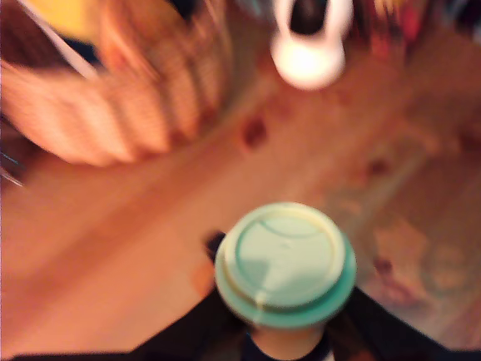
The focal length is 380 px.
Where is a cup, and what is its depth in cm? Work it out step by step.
Location: (285, 267)
Edges: (235, 225), (330, 319)
Apparent span = √((330 - 235)² + (319 - 225)²) = 134 px
Actual span ≈ 3.1 cm
Depth = focal length × actual span / apparent span = 380 × 3.1 / 134 = 8.8 cm
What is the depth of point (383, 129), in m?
0.412
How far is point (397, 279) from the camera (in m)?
0.330
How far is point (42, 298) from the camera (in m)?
0.325
